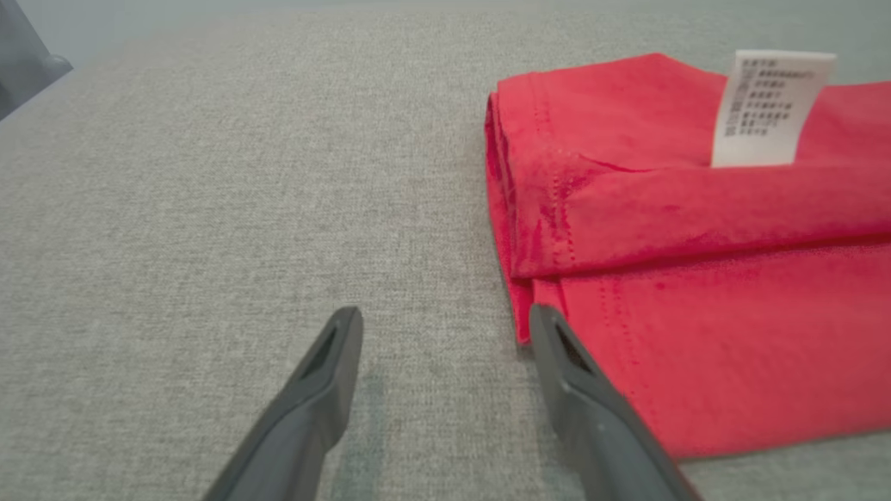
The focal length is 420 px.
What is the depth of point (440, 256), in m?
0.141
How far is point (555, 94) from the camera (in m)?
0.160
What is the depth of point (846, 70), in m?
0.208
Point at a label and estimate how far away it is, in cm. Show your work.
Location: (769, 108)
Opposite edges: (757, 166), (786, 50)
Apparent span = √((786 - 757)² + (166 - 50)²) = 120 px
Real span ≈ 3.4 cm
Depth = focal length · real span / apparent span = 420 · 3.4 / 120 = 11.9 cm
